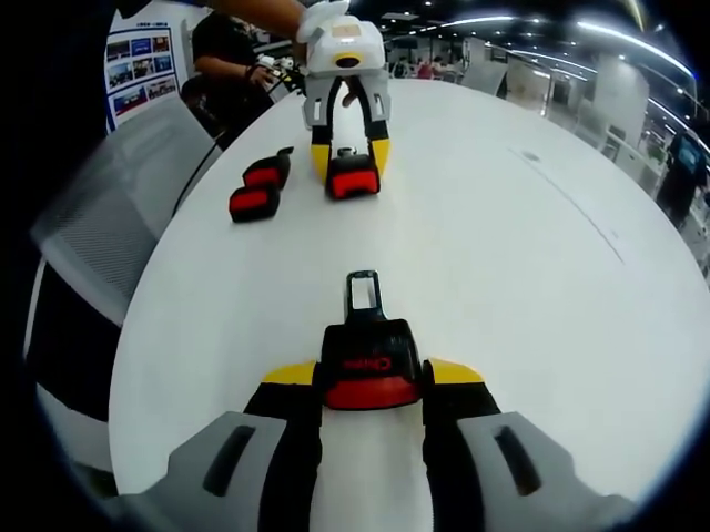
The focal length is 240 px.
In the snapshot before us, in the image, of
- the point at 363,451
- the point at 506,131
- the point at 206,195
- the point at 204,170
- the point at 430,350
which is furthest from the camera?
the point at 506,131

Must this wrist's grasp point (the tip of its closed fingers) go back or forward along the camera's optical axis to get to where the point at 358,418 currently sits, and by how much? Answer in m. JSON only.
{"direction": "back", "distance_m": 0.021}

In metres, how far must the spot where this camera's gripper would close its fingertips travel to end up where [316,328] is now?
0.042

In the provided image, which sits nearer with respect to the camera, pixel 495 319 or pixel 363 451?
pixel 363 451

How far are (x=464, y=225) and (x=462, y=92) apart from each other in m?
1.138

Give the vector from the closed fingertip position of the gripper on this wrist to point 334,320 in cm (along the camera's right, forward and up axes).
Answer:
(-2.2, 2.1, 2.3)

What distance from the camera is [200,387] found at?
0.370ft

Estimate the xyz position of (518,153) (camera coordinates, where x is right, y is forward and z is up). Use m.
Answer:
(0.284, 0.325, 0.196)

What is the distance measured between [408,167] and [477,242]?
0.472 ft

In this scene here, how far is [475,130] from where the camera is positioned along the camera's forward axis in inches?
15.83

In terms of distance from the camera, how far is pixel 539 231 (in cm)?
18.8

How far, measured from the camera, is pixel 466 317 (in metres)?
0.139

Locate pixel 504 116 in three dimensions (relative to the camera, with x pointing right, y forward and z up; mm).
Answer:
(454, 545, 463)

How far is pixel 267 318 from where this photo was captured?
14.9 cm

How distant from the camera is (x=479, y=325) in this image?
0.134 m

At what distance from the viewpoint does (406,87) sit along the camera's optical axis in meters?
0.920

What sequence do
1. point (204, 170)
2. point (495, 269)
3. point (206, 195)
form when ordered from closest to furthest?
point (495, 269)
point (206, 195)
point (204, 170)

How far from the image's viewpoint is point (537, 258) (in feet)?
0.543

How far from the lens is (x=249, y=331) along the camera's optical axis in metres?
0.142

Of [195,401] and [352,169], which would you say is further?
[352,169]

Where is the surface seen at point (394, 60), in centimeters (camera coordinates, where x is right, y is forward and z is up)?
(63.0, 335.9, 399.3)

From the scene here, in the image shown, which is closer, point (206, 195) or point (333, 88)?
point (333, 88)

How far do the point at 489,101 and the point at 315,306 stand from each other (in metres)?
1.133

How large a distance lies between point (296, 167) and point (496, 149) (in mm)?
338

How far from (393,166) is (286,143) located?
236 millimetres

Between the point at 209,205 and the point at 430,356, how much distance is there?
1.038ft

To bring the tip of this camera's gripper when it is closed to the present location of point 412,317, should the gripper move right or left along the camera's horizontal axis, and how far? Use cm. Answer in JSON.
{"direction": "right", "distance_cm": 2.7}
